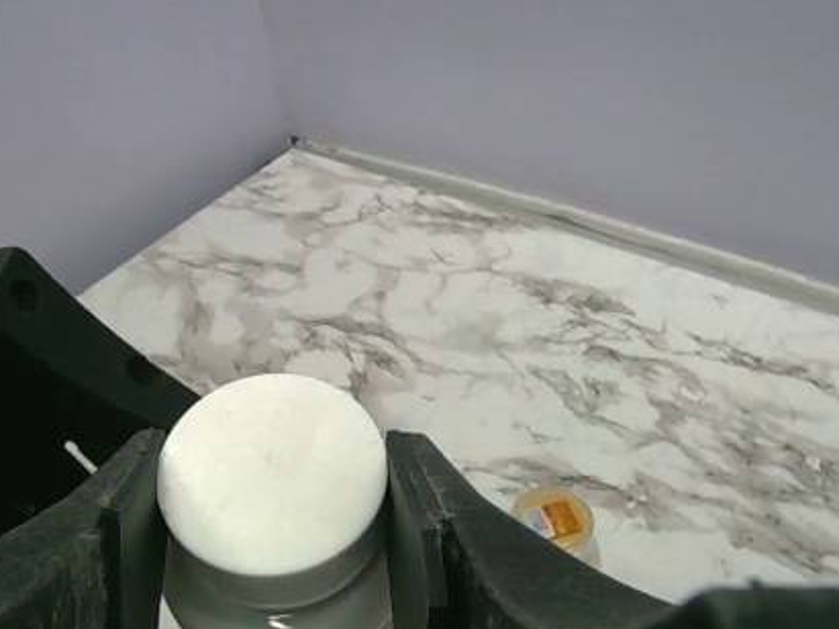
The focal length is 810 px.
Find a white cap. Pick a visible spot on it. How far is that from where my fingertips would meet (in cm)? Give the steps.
Where the fingertips would meet: pixel (279, 447), depth ≈ 14.9 cm
White cap: pixel (274, 462), depth ≈ 13.4 cm
Forward = object depth - fingertip depth = 13.4 - 14.9 = -1.5 cm
Right of the fingertips ≈ 0.0 cm
Down from the fingertips ≈ 0.1 cm
Total distance = √(forward² + right² + down²) = √((-1.5)² + 0.0² + 0.1²) = 1.5 cm
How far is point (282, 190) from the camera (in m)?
0.84
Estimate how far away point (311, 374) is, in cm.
62.8
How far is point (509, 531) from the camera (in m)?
0.10
